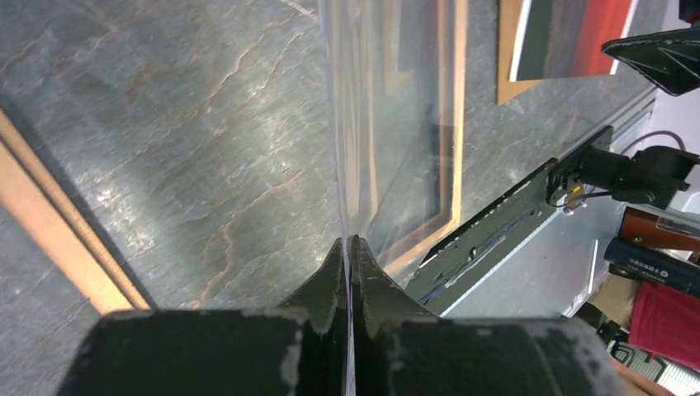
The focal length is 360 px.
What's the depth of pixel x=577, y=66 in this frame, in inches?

Around 19.9 in.

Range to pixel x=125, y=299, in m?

It's 0.232 m away.

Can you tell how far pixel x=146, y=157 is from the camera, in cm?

Estimated at 22.9 cm.

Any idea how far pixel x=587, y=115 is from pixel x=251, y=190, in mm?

About 579 mm, straight-line.

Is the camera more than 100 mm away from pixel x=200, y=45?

Yes.

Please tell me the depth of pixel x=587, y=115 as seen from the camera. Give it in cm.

Roughly 59.3 cm from the viewpoint.

